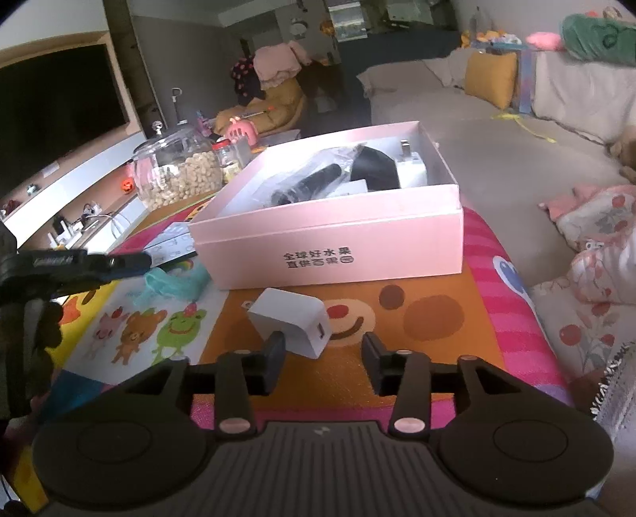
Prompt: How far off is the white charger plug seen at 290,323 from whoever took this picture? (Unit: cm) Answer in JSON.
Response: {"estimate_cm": 15.8}

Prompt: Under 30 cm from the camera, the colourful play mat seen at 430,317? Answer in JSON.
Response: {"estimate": true}

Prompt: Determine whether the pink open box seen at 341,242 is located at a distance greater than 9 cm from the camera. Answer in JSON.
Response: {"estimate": true}

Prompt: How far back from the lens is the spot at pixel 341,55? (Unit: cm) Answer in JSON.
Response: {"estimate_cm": 178.2}

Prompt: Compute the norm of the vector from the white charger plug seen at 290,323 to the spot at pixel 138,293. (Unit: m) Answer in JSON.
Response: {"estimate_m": 0.232}

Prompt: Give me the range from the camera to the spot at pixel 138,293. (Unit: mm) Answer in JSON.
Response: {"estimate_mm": 289}

